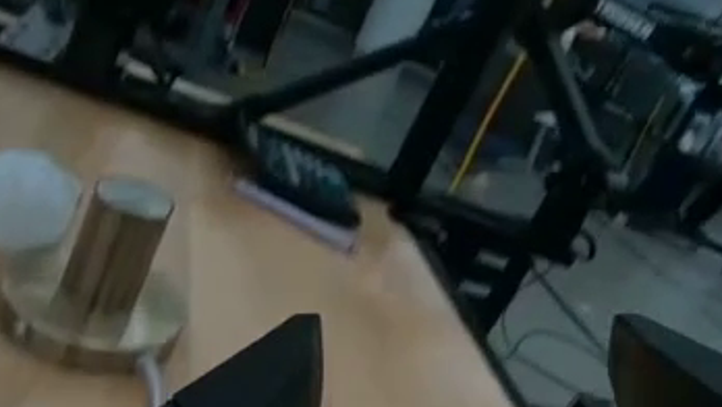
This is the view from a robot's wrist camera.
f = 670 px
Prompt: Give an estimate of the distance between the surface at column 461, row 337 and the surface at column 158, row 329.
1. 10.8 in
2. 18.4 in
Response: 1. 10.8 in

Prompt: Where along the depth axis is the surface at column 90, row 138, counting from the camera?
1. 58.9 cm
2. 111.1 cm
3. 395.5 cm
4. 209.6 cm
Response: 1. 58.9 cm

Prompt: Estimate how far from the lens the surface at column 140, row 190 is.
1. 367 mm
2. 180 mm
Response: 1. 367 mm

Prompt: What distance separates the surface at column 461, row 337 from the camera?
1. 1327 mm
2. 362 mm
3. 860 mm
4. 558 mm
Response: 4. 558 mm

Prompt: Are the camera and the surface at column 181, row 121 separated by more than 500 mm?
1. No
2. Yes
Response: 2. Yes

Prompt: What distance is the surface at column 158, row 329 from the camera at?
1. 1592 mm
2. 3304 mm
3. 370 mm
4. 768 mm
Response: 3. 370 mm

